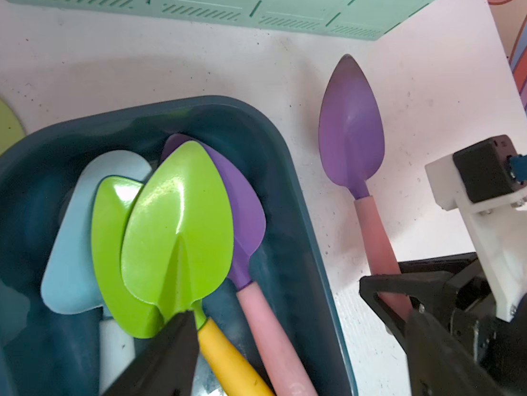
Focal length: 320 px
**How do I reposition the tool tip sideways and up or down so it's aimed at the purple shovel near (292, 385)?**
left: 0.4 cm / down: 15.1 cm

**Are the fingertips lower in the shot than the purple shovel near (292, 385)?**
no

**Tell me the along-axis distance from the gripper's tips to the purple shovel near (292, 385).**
6.9 cm

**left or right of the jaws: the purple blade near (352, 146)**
right

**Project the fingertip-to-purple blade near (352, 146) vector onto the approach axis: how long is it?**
18.8 cm

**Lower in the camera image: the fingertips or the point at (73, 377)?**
the point at (73, 377)

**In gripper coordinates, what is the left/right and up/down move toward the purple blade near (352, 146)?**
right: 4.7 cm / down: 3.4 cm

